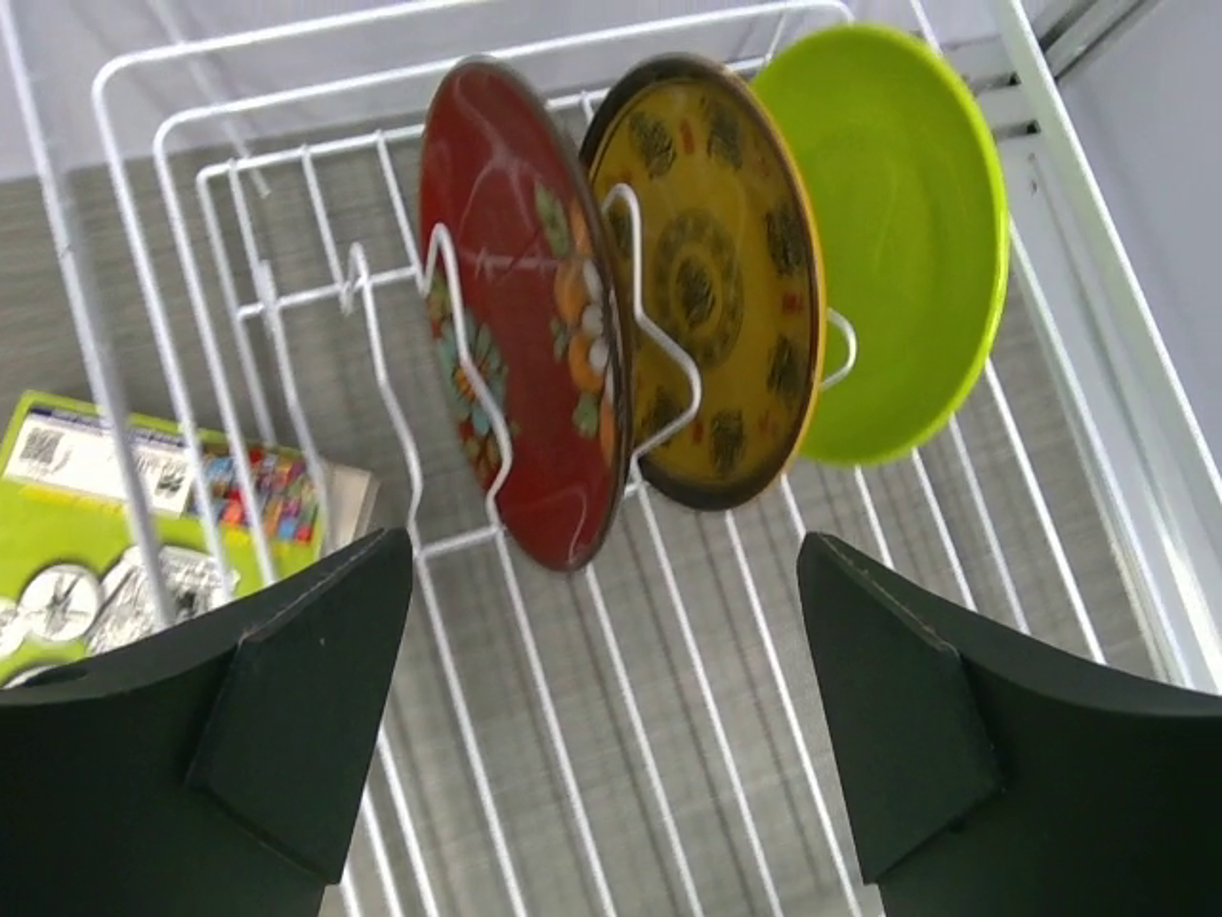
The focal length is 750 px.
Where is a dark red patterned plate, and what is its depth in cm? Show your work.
Position in the image: (503, 180)
Opposite edges: (465, 61), (600, 545)
Apparent span = √((600 − 465)² + (545 − 61)²) = 502 px
True span ≈ 14.3 cm
Depth = focal length × true span ÷ apparent span = 750 × 14.3 ÷ 502 = 21.4 cm
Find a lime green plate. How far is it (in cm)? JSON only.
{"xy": [884, 128], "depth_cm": 24.7}
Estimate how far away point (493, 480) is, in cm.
27.5
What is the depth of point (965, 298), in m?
0.224
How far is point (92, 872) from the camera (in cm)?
6.3
